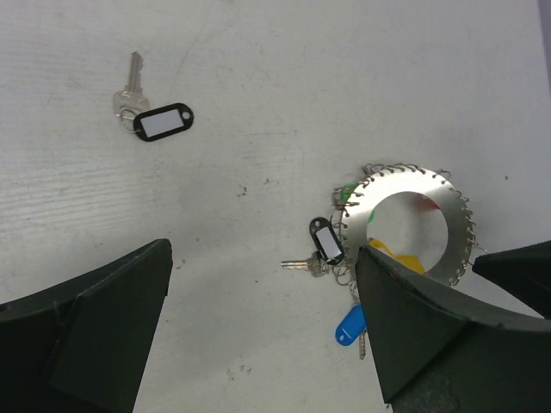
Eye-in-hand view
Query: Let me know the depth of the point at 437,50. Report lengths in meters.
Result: about 0.441 m
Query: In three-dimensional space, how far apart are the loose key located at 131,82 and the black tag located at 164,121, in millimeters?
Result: about 36 mm
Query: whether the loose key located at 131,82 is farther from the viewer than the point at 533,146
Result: no
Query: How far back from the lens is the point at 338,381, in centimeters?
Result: about 33.0 cm
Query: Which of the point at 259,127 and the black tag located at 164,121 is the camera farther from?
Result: the point at 259,127
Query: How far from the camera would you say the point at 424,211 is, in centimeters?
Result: about 40.8 cm
